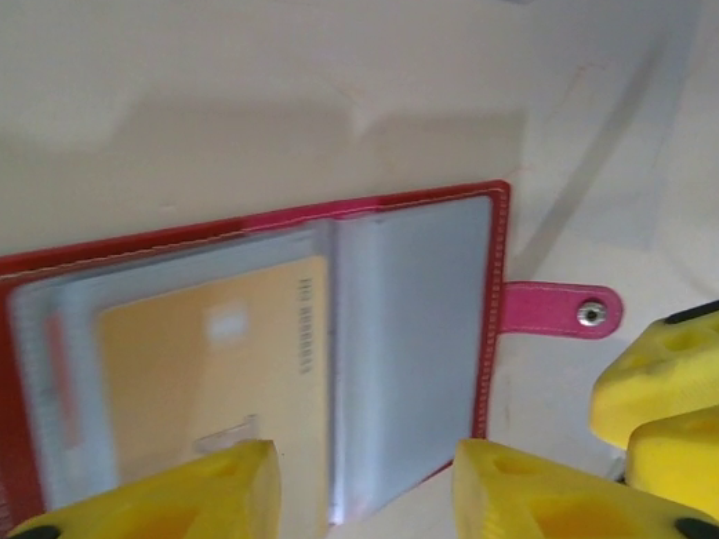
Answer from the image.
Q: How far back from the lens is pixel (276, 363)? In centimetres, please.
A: 13
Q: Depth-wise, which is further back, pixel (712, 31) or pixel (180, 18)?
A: pixel (712, 31)
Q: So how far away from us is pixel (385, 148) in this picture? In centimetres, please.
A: 15
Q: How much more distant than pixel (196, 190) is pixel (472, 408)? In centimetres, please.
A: 9
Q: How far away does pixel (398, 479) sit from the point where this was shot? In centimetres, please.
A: 18
